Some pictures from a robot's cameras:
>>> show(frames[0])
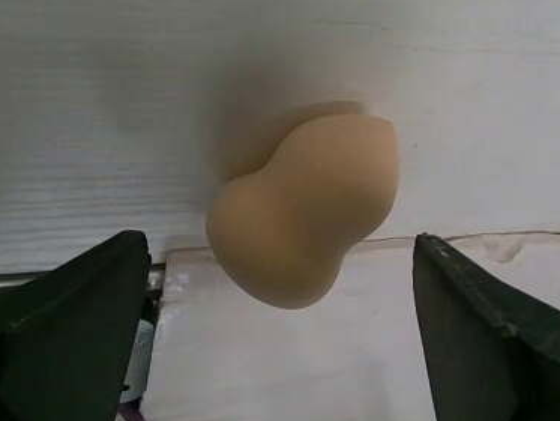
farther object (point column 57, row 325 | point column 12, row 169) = point column 12, row 169
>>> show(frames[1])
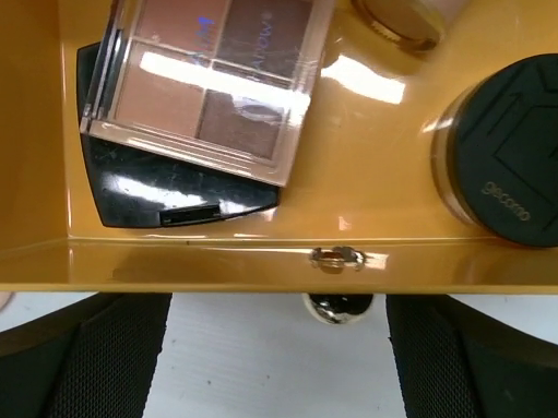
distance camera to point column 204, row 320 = 27.4cm
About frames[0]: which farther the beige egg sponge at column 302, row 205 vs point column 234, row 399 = point column 234, row 399
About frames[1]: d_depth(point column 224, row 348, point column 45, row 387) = 19.9cm
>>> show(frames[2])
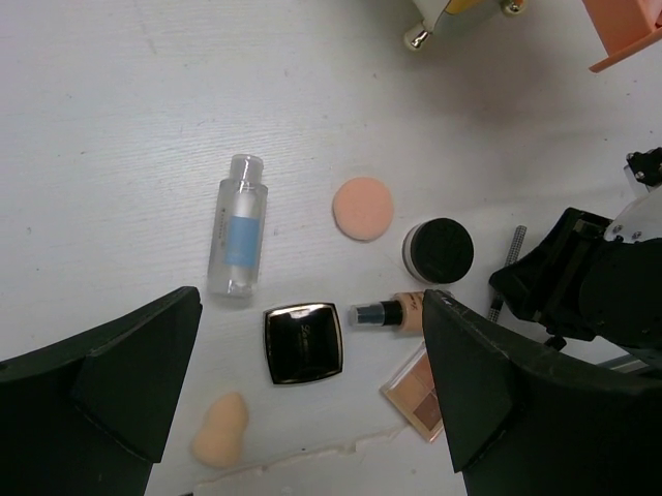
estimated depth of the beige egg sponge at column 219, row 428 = 31.8cm
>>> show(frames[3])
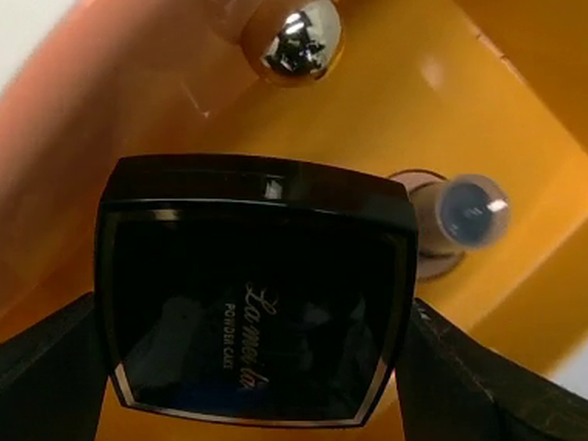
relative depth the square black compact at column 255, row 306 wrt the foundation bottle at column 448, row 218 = -2.1cm
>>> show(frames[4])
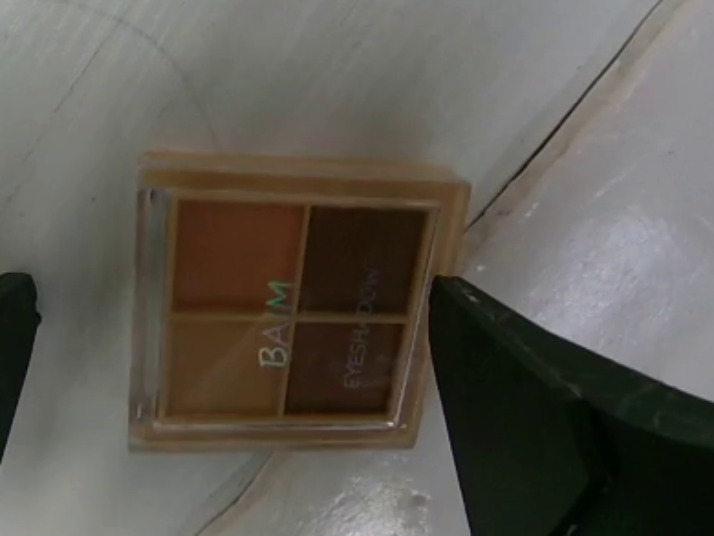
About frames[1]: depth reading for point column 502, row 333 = 8.4cm
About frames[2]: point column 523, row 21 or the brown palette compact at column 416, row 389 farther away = point column 523, row 21
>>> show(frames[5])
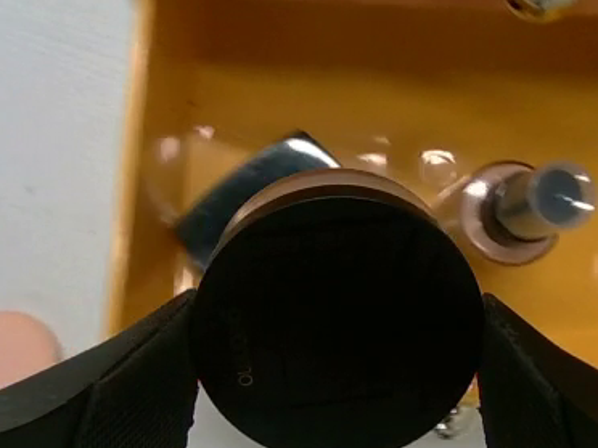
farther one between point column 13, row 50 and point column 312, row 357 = point column 13, row 50
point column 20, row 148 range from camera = 36.3cm
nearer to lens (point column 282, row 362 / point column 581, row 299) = point column 282, row 362
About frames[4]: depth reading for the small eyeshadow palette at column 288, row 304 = 15.4cm
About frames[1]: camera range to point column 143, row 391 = 12.1cm
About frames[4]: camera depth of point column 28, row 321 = 14.1cm
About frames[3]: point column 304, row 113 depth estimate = 24.7cm
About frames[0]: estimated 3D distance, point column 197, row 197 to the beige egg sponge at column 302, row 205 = 4.0cm
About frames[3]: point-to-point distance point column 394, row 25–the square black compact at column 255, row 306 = 16.6cm
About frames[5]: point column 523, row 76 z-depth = 26.3cm
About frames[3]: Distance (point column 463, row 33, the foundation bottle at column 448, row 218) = 13.6cm
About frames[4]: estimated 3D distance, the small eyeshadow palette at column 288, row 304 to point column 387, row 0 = 6.6cm
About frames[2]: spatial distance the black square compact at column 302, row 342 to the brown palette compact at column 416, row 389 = 12.1cm
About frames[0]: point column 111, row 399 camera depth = 12.8cm
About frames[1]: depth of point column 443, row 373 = 8.8cm
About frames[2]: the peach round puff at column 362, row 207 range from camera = 38.5cm
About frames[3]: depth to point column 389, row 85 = 25.2cm
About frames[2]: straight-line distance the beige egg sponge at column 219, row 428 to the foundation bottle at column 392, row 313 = 17.1cm
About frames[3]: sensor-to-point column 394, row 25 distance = 25.4cm
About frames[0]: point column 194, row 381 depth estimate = 26.5cm
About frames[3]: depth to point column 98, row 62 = 9.7cm
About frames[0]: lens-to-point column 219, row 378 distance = 26.8cm
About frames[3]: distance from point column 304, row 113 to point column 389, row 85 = 3.7cm
